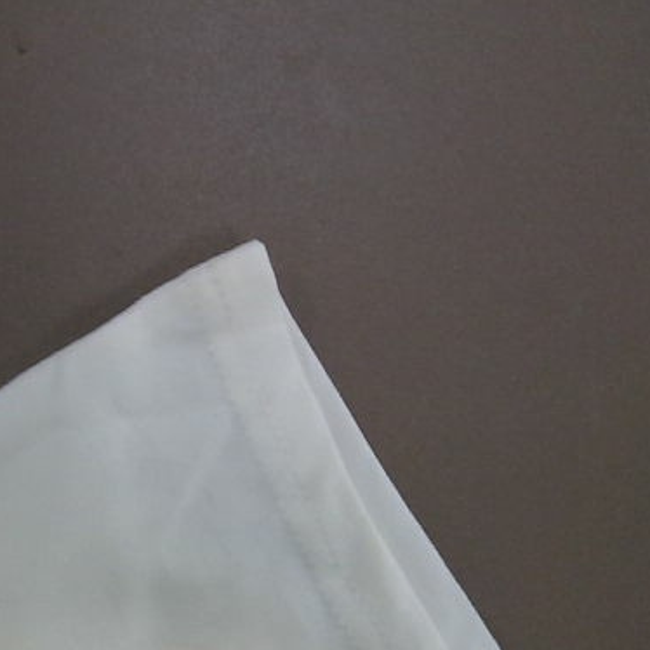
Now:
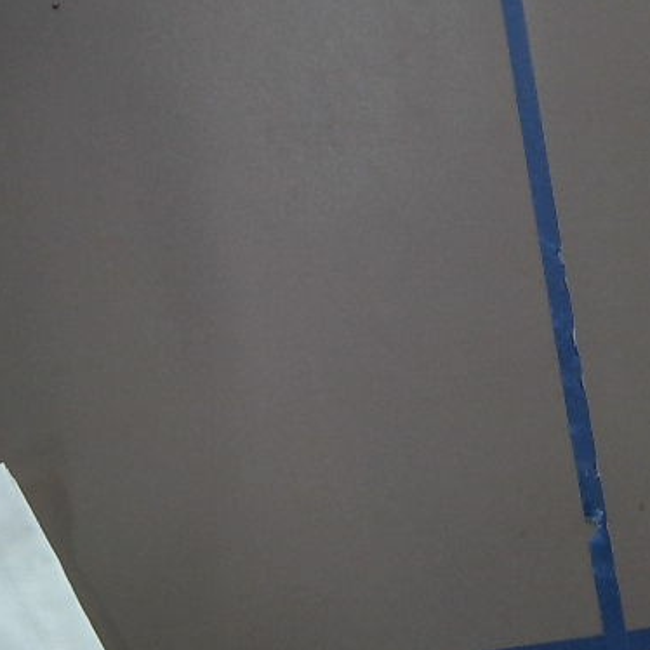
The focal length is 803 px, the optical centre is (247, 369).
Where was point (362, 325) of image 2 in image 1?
out of view
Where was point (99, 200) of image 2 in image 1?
out of view
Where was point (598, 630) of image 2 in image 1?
out of view
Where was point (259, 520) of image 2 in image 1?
out of view
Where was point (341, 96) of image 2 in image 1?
out of view
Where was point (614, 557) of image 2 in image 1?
out of view
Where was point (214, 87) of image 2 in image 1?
out of view
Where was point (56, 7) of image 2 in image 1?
out of view
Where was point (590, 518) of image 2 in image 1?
out of view
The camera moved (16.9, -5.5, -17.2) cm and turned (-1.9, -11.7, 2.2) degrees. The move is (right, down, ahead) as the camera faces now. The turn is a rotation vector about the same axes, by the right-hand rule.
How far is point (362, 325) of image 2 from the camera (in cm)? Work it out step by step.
In image 1: out of view, so can't triangulate
Estimated depth ~ 36.2 cm
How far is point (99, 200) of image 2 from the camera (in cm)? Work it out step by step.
In image 1: out of view, so can't triangulate
Estimated depth ~ 36.6 cm
